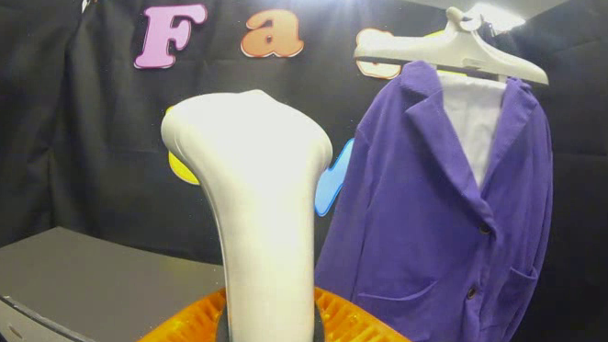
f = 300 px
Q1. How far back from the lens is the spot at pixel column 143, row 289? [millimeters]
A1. 396 mm

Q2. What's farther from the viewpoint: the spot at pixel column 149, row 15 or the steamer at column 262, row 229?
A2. The spot at pixel column 149, row 15

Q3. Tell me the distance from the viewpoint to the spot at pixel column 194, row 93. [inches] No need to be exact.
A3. 38 in

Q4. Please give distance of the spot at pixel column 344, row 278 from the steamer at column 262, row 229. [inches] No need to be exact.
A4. 15 in

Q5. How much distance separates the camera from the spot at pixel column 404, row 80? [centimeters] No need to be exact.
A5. 42 cm

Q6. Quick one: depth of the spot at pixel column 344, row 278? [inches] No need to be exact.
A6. 17 in

